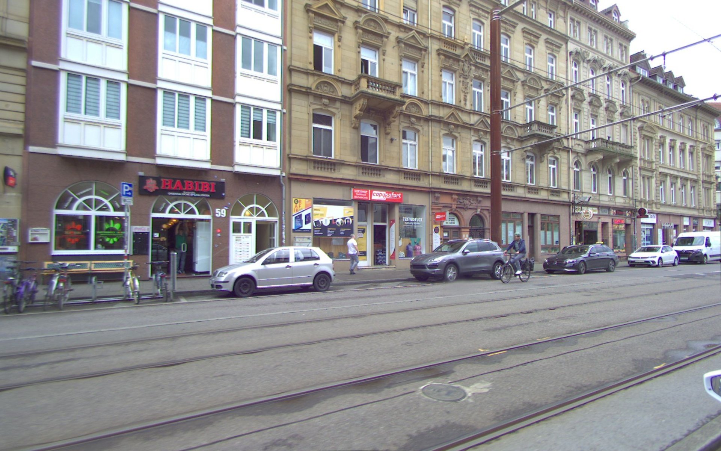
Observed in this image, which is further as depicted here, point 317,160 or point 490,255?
point 317,160

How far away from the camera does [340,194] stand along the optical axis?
58.7 ft

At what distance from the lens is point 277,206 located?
640 inches

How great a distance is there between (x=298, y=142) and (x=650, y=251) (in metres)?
23.6

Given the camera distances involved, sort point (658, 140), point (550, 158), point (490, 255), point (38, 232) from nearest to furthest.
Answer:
point (38, 232) < point (490, 255) < point (550, 158) < point (658, 140)

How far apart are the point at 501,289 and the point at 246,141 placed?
36.6 ft

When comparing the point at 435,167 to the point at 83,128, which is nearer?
the point at 83,128

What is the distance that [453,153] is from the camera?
21.9 meters

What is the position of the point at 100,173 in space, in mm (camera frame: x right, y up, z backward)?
(-9238, 1854, -13001)

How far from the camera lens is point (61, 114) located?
39.9 ft

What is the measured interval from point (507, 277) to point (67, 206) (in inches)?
632

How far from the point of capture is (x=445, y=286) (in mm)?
12081

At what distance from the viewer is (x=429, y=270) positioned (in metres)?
14.5

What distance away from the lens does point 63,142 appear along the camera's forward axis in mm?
12144

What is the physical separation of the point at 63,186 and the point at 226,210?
5.30 m

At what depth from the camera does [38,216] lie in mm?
12098

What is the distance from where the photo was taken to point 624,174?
1268 inches

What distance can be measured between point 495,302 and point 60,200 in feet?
48.0

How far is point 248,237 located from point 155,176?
410 centimetres

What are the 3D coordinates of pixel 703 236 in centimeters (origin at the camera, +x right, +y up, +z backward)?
(2624, -63, -2855)

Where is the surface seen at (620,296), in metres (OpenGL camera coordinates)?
(6.47, -1.65, -9.32)

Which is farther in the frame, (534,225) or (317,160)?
(534,225)

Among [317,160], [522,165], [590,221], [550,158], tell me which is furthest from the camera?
[590,221]
